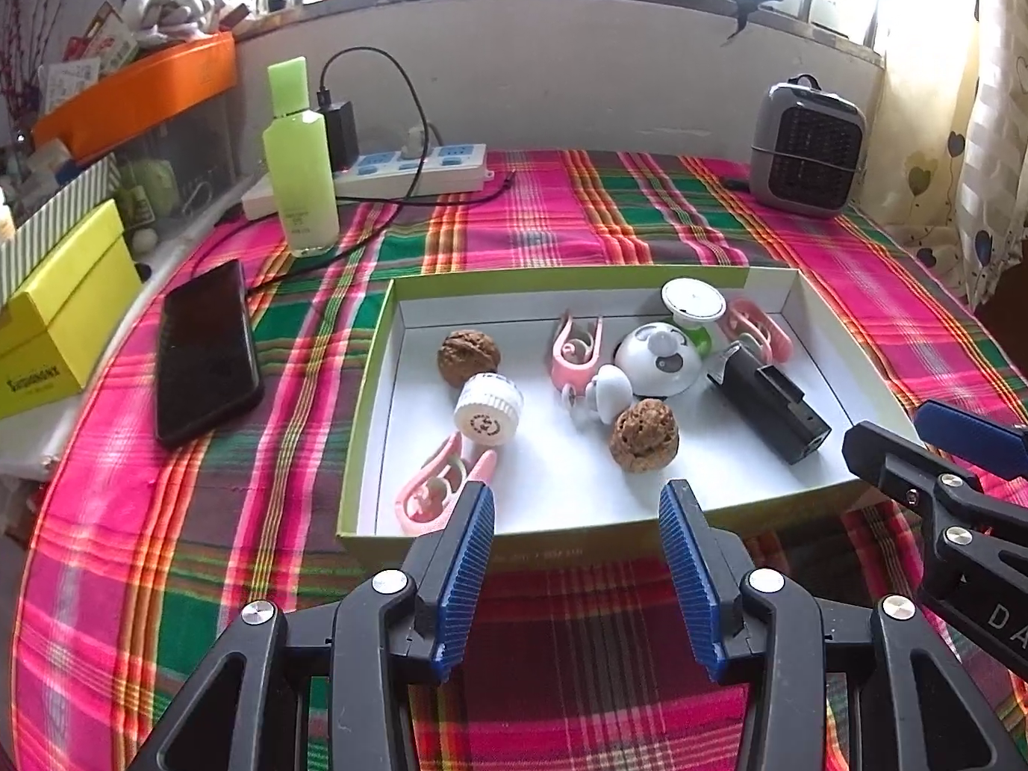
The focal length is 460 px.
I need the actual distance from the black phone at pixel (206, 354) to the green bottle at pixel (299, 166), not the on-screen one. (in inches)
5.8 inches
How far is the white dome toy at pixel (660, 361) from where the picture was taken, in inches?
8.4 inches
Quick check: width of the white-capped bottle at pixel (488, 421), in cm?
2.7 centimetres
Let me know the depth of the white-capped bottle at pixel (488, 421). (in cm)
18.4 centimetres
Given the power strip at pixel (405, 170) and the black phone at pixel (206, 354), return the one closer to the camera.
The black phone
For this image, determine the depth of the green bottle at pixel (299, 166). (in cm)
26.1 centimetres
